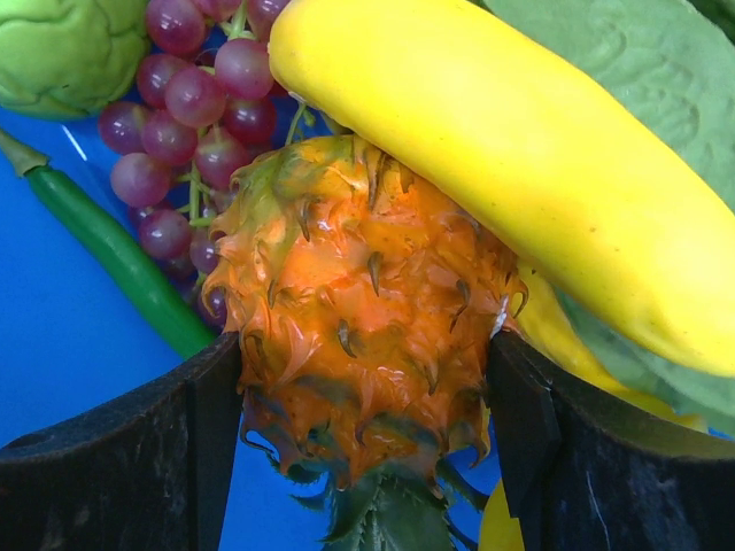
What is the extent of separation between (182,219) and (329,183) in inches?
3.46

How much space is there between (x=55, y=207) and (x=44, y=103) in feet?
0.111

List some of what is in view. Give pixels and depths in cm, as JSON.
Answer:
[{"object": "orange pineapple", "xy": [362, 276], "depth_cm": 10.8}, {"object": "yellow banana", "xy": [523, 149], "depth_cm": 9.9}, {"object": "pale green vegetable", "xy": [40, 46], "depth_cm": 13.7}, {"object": "green pod", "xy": [109, 247], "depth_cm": 17.4}]

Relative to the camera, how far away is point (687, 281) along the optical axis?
0.307ft

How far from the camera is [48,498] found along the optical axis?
0.046m

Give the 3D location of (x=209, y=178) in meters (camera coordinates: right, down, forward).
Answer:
(-0.054, -0.033, 0.174)

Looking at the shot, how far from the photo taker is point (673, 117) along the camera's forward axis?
11.5 cm

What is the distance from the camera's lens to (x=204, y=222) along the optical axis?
179 millimetres

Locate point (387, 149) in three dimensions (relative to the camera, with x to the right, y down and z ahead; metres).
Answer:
(0.005, -0.028, 0.113)

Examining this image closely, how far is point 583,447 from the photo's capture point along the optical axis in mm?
62

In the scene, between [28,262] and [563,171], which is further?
[28,262]

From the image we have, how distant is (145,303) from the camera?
0.178 m

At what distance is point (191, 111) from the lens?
0.163 meters

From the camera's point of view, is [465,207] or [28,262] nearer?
[465,207]

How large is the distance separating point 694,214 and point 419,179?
2.25 inches

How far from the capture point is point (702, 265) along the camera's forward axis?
0.306 ft

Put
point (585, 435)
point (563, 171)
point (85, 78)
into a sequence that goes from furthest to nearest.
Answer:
point (85, 78) > point (563, 171) > point (585, 435)

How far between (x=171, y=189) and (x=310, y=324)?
0.103m
